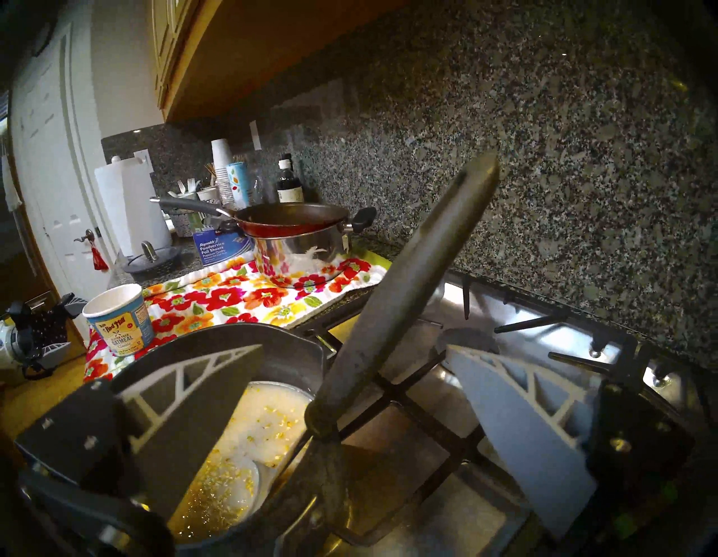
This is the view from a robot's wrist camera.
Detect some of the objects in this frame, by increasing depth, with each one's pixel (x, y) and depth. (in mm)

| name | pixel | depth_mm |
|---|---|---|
| gas stove | [426, 477] | 182 |
| black cooking pot | [290, 358] | 208 |
| oatmeal paper cup | [119, 314] | 338 |
| stainless steel pot | [318, 256] | 469 |
| floral kitchen towel | [235, 291] | 503 |
| red frying pan | [284, 220] | 562 |
| blue cardboard box | [213, 246] | 600 |
| paper towel roll | [126, 188] | 654 |
| dark glass bottle | [289, 187] | 736 |
| utensil basket | [185, 222] | 877 |
| white cup stack | [222, 155] | 983 |

